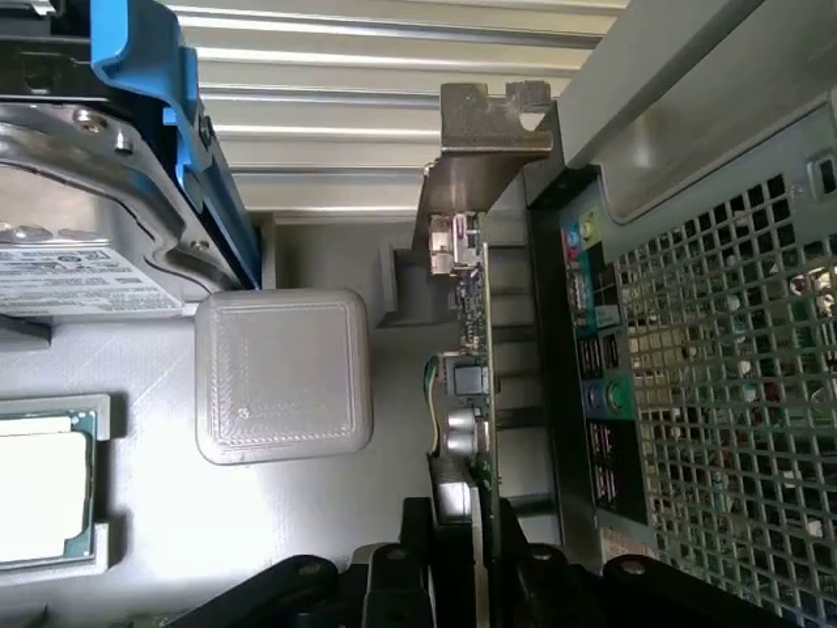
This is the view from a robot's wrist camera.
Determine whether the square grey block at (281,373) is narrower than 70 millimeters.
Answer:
Yep
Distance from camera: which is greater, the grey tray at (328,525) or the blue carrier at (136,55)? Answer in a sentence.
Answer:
Measured from the camera, the farther of the grey tray at (328,525) and the blue carrier at (136,55) is the grey tray.
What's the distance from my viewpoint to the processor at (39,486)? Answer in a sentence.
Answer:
The z-distance from the camera to the processor at (39,486) is 18.7 centimeters.
